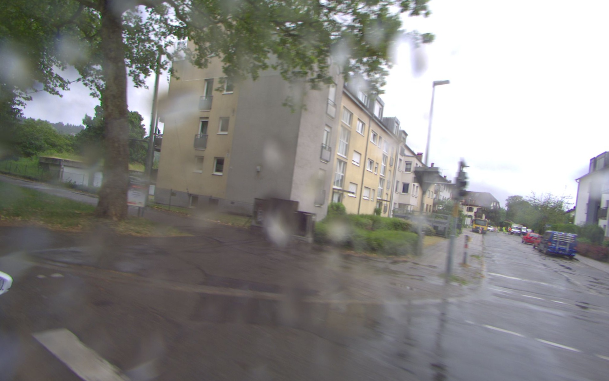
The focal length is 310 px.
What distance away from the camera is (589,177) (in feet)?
141

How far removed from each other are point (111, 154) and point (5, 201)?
367 cm

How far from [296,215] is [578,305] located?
8.38 metres

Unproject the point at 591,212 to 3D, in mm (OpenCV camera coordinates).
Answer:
(35544, 1648, 38910)

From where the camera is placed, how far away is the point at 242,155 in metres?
18.9

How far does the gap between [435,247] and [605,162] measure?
128 feet

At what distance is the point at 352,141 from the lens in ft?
87.3

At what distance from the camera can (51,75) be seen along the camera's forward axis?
18.0 meters

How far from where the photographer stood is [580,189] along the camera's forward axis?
45.6 meters

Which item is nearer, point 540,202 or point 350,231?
point 350,231

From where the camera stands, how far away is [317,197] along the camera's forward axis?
19580 mm

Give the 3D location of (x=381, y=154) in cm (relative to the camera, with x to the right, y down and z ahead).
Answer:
(809, -457, 3367)

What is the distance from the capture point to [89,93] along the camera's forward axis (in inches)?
509

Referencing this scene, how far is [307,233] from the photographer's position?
11.3m

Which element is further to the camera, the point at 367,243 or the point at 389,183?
the point at 389,183

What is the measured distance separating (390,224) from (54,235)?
21.3m

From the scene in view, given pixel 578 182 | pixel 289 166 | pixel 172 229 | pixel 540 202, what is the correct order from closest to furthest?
1. pixel 172 229
2. pixel 289 166
3. pixel 578 182
4. pixel 540 202

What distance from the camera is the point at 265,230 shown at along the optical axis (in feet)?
40.4

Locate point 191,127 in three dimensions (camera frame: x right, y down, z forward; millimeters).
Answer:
(-8509, -5130, 23263)

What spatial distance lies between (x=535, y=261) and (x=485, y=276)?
11592mm

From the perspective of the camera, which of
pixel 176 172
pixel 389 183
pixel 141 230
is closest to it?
pixel 141 230

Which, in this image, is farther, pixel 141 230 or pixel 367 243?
pixel 367 243

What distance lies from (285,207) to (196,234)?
144 inches
